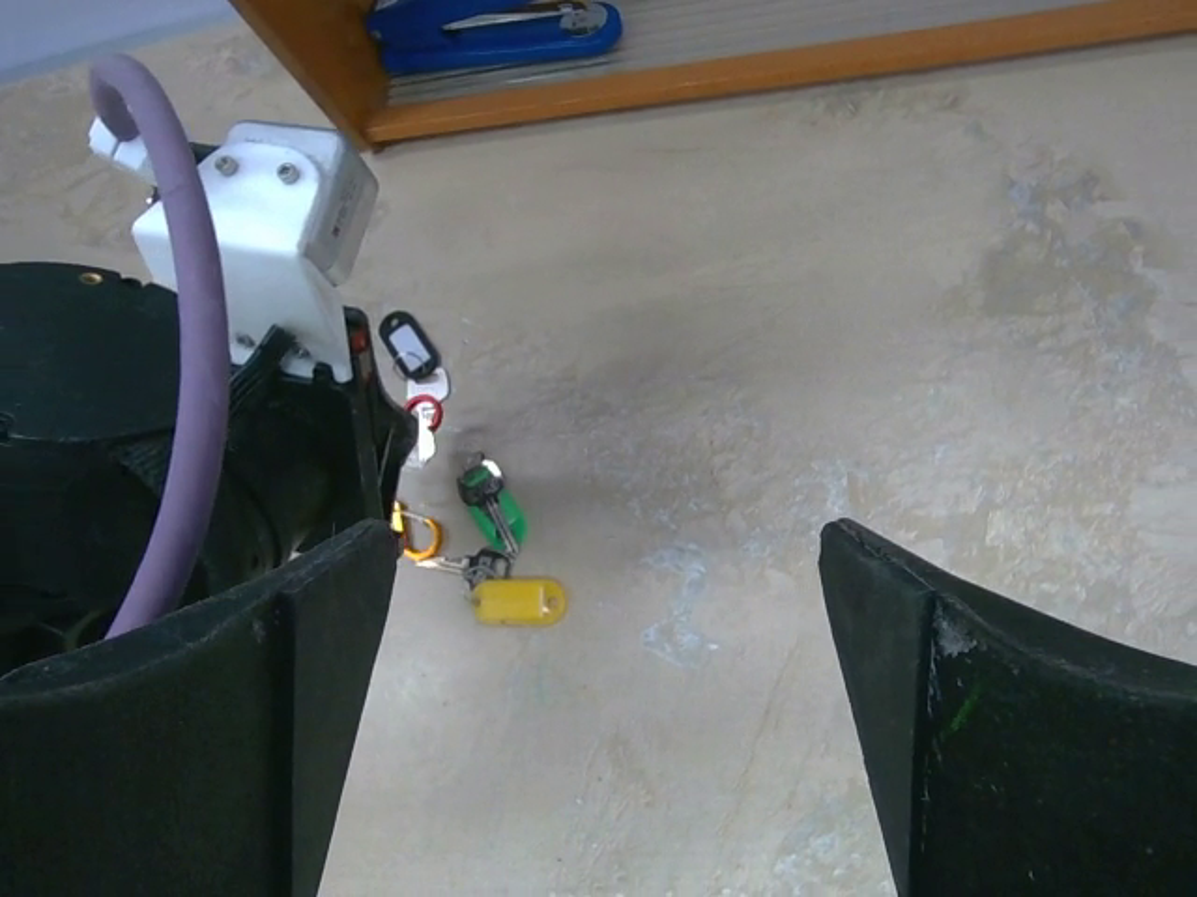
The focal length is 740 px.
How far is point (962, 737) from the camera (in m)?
0.091
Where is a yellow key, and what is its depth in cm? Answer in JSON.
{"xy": [505, 602], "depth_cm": 36.5}
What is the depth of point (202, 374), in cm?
13.9
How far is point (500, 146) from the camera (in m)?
0.441
